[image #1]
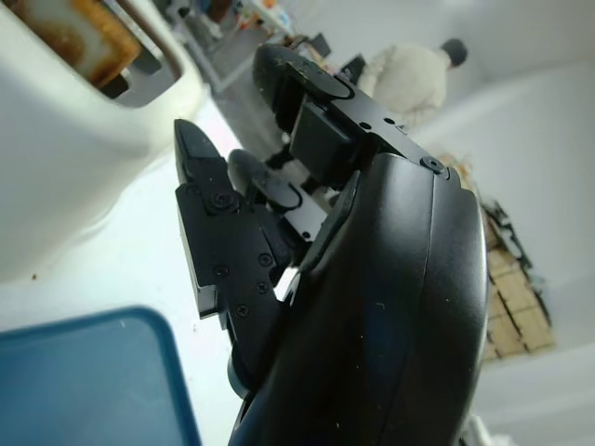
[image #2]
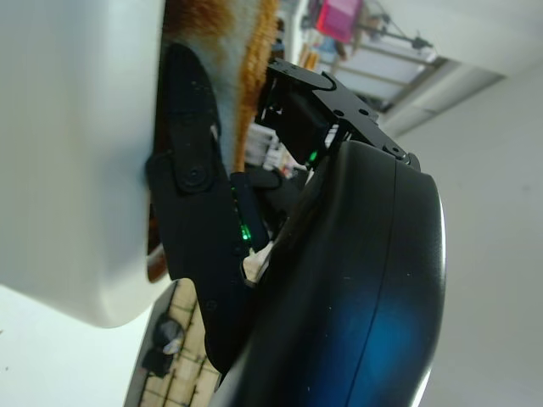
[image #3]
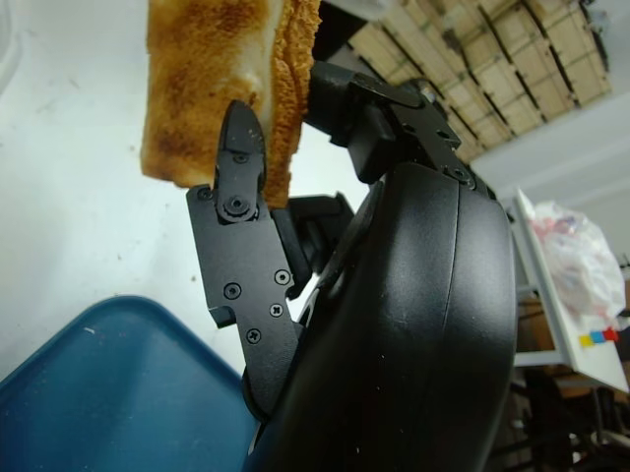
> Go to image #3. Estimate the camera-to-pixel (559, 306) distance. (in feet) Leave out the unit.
3.9
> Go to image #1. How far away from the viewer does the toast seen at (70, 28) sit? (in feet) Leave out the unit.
0.4
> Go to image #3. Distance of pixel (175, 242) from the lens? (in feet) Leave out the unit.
0.8
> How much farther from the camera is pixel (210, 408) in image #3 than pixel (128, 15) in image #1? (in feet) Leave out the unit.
0.2
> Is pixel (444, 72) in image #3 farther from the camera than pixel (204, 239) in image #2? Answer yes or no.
Yes.
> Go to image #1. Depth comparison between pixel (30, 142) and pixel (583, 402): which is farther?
pixel (583, 402)
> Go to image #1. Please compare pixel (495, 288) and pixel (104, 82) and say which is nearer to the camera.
pixel (104, 82)
